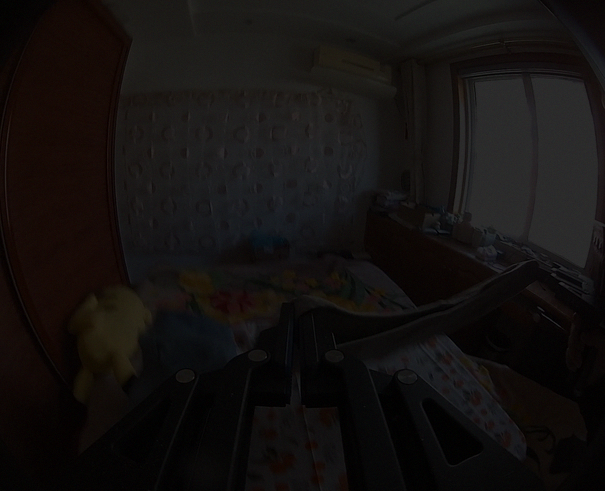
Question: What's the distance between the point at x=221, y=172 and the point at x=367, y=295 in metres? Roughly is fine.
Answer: 1.5 m

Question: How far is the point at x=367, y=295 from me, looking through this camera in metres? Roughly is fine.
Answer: 1.2 m

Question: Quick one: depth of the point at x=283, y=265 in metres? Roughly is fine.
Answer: 1.4 m

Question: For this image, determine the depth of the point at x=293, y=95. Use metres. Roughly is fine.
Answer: 1.7 m

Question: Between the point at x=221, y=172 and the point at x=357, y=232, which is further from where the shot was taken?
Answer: The point at x=357, y=232

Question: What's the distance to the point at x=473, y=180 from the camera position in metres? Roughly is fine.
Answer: 1.5 m

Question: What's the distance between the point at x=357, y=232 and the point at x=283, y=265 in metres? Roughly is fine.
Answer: 1.2 m

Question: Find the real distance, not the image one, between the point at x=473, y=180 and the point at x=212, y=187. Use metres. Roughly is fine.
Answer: 2.2 m

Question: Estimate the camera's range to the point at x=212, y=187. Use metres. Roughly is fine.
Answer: 1.8 m

